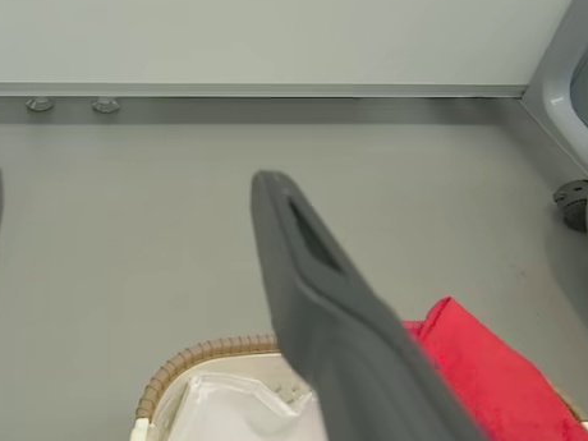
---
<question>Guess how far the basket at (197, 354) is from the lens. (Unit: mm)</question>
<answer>429</answer>
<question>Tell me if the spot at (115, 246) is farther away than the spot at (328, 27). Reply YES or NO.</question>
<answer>NO.</answer>
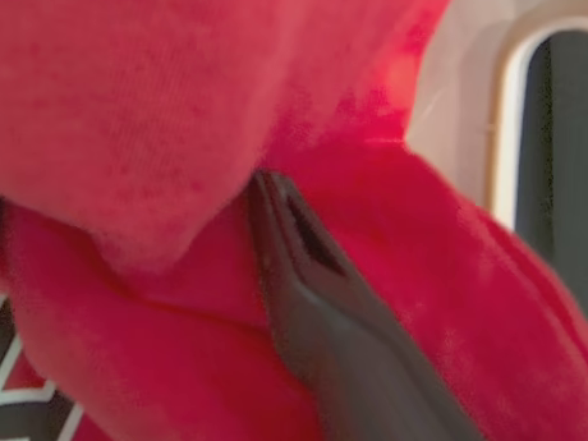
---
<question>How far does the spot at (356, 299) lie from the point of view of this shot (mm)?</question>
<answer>86</answer>
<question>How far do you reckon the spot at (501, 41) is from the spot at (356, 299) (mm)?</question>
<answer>67</answer>
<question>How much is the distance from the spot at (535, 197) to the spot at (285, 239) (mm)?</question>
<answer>337</answer>
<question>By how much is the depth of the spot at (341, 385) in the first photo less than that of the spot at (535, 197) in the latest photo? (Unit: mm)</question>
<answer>321</answer>
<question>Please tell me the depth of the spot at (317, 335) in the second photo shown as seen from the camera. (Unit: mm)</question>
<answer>84</answer>
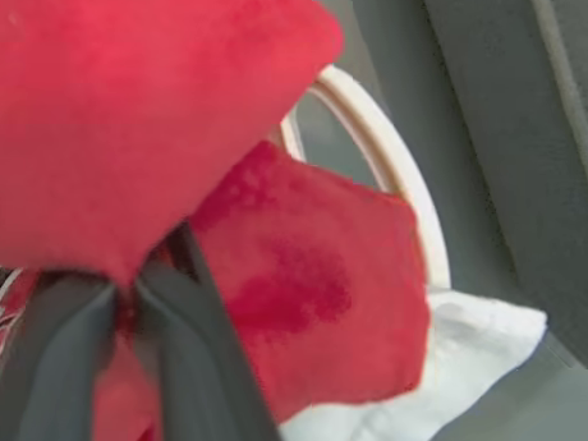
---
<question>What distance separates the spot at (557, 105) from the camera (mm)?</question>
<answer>362</answer>
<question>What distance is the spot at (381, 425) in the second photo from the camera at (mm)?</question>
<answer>74</answer>
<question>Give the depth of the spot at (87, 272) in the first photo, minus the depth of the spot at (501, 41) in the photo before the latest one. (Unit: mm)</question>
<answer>505</answer>
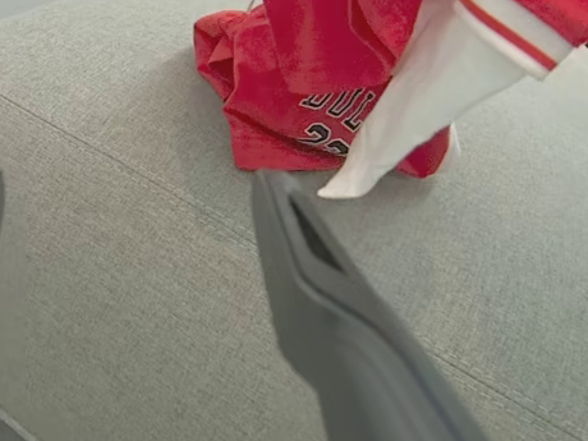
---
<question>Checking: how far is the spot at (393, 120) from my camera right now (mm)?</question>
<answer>283</answer>
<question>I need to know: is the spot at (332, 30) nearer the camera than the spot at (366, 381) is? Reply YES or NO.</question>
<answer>NO.</answer>
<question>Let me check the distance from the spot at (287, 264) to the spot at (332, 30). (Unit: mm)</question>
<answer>233</answer>
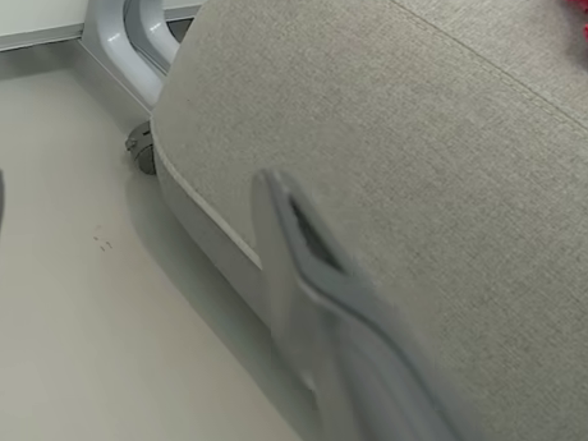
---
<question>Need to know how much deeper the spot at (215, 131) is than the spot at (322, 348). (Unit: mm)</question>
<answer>405</answer>
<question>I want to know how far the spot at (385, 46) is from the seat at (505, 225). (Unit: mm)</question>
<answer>125</answer>
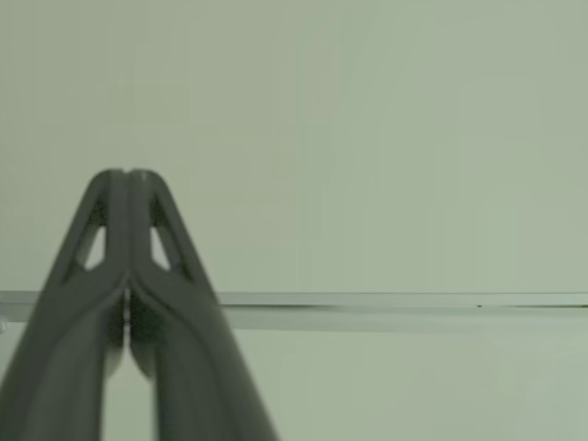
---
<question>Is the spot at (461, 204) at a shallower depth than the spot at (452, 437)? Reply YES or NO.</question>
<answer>YES.</answer>
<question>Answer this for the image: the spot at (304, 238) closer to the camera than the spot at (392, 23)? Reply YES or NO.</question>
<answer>NO.</answer>
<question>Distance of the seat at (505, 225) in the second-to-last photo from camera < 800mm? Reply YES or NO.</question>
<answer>YES.</answer>
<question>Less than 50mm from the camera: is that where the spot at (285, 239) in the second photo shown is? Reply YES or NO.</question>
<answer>NO.</answer>
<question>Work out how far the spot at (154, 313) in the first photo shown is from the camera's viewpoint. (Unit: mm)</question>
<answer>620</answer>
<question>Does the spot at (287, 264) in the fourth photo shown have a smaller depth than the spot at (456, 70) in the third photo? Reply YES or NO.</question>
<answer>YES.</answer>
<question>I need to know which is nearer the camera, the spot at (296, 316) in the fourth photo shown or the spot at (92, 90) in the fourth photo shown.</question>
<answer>spot at (296, 316) in the fourth photo shown</answer>
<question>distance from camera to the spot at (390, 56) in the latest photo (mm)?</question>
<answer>702</answer>
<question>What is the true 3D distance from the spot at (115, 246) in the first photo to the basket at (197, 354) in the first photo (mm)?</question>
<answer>274</answer>
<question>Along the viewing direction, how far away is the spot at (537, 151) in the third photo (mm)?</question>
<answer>389</answer>
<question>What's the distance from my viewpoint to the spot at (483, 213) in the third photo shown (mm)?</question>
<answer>507</answer>
